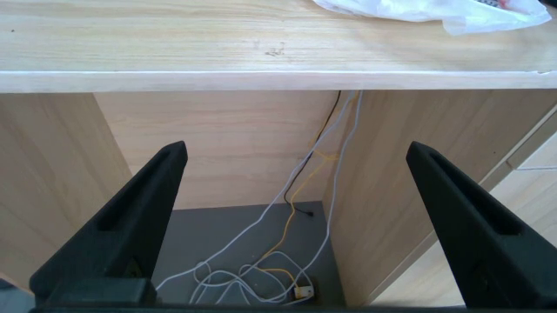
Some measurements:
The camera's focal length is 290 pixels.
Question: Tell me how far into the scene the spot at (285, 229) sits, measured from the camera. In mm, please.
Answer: It's about 1177 mm away.

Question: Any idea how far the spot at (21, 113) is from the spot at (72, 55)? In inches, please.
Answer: Best guess: 16.8 in.

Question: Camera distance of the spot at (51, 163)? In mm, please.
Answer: About 596 mm.

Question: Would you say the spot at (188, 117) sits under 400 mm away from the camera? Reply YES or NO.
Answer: NO

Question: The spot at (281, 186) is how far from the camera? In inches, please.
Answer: I'd say 45.5 in.

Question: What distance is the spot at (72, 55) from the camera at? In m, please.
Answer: I'd say 0.230 m.

